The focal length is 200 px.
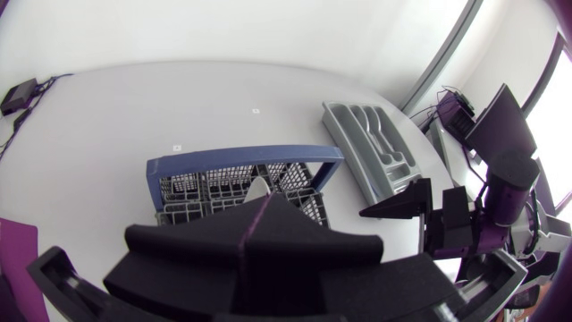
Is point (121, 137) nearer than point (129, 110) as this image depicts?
Yes

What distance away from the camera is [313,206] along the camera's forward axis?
0.286 meters

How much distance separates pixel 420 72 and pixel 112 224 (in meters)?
1.584

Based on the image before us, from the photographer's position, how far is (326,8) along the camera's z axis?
0.602 m

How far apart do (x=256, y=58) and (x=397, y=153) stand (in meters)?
0.596

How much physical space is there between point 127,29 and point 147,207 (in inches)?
21.99

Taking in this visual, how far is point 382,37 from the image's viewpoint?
0.757 meters

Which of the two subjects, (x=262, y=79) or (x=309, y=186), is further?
(x=262, y=79)

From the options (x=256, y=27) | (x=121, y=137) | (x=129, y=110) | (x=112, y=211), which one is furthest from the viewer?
(x=256, y=27)

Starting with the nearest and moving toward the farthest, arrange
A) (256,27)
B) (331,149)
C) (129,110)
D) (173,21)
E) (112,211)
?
1. (331,149)
2. (112,211)
3. (129,110)
4. (173,21)
5. (256,27)

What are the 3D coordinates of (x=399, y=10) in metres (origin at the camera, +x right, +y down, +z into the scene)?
(0.547, -0.610, 0.638)

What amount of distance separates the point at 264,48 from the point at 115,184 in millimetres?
644

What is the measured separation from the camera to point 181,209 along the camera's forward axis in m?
0.216

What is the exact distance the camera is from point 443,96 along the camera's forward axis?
3.716 feet

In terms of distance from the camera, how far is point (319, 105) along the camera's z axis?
65.3 cm

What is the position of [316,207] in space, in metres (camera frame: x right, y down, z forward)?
(0.057, 0.090, 0.280)

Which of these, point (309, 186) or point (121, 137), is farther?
point (121, 137)

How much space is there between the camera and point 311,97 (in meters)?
0.669

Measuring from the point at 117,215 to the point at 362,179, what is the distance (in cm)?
53.1

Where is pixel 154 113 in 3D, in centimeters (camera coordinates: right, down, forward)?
(-31.1, -8.2, 43.9)

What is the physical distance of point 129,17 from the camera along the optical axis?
1.330 feet

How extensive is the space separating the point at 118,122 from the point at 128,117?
0.100 feet

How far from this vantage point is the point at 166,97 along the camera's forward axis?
0.483 metres
